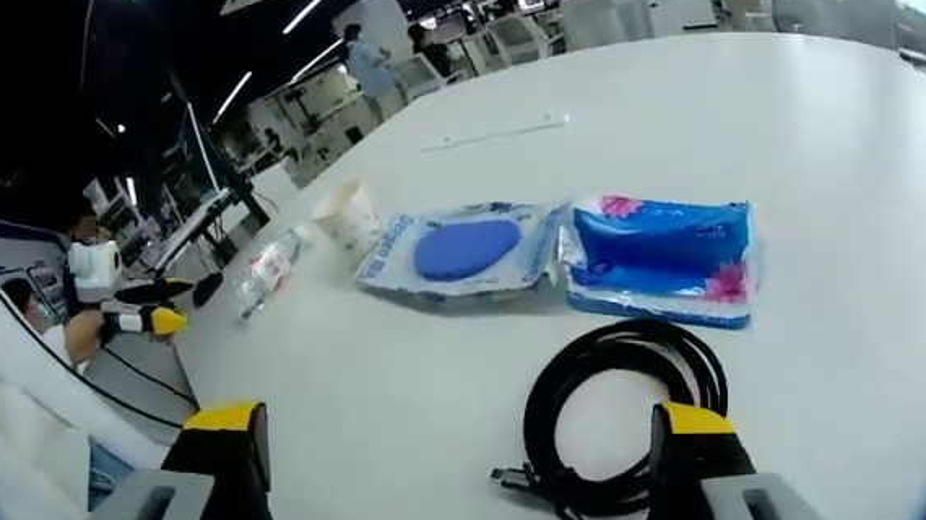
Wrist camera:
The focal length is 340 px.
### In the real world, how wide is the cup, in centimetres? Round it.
6

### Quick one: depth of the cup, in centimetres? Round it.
34

